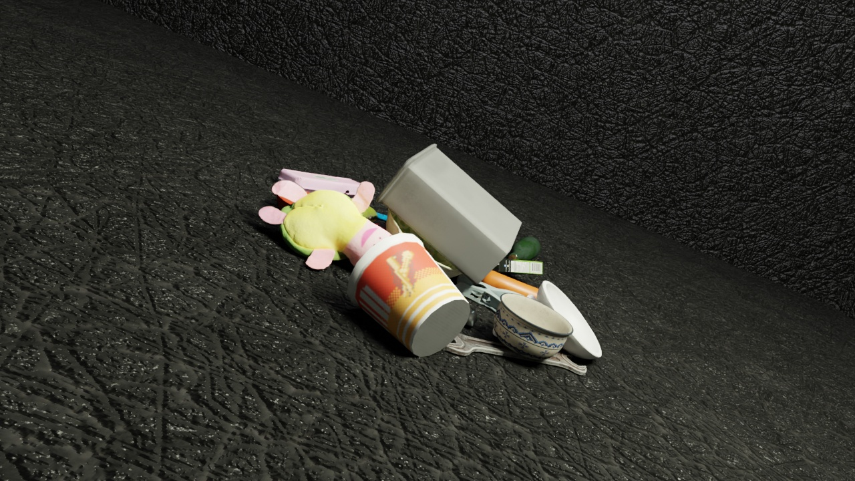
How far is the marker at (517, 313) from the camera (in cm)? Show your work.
Opposite edges: (493, 329), (541, 329)
Physical size across the view ≈ 7.6 cm
Size in pixels = 541 - 493 = 48 px
Focal length ≈ 610 px
Distance from the camera = focal length * physical size / size in pixels = 610 * 7.6 / 48 = 96.6 cm
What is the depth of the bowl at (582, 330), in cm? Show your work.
Opposite edges: (545, 280), (589, 359)
Physical size across the view ≈ 14.8 cm
Size in pixels = sqrt((589 - 545)^2 + (359 - 280)^2) = 90 px
Distance from the camera = focal length * physical size / size in pixels = 610 * 14.8 / 90 = 100.3 cm
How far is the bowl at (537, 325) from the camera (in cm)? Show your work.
Opposite edges: (495, 312), (563, 345)
Physical size across the view ≈ 11.1 cm
Size in pixels = sqrt((563 - 495)^2 + (345 - 312)^2) = 76 px
Distance from the camera = focal length * physical size / size in pixels = 610 * 11.1 / 76 = 89.1 cm
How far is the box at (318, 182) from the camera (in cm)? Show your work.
Opposite edges: (278, 177), (357, 189)
Physical size across the view ≈ 16.9 cm
Size in pixels = sqrt((357 - 278)^2 + (189 - 177)^2) = 80 px
Distance from the camera = focal length * physical size / size in pixels = 610 * 16.9 / 80 = 128.9 cm
